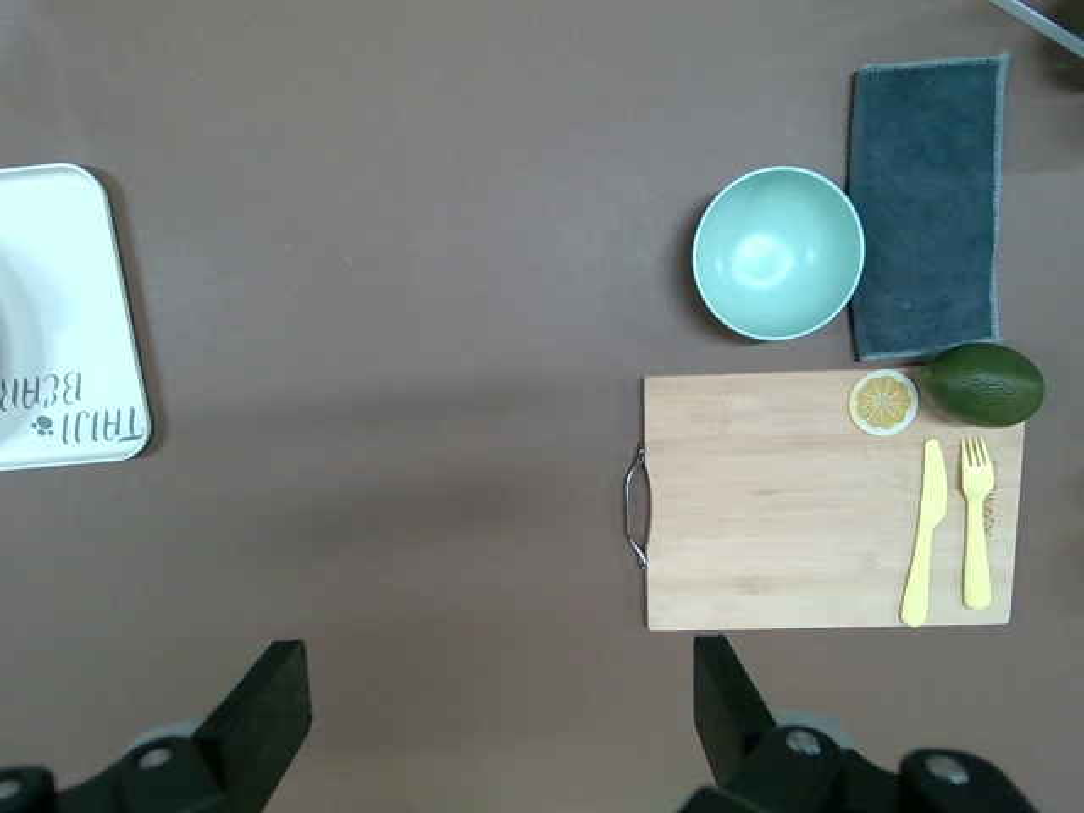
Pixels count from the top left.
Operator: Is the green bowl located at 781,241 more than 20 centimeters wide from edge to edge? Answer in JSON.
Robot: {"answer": false}
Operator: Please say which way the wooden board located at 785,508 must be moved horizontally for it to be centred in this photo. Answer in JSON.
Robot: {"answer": "left"}
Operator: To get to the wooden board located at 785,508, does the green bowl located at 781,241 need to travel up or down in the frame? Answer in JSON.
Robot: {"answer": "down"}
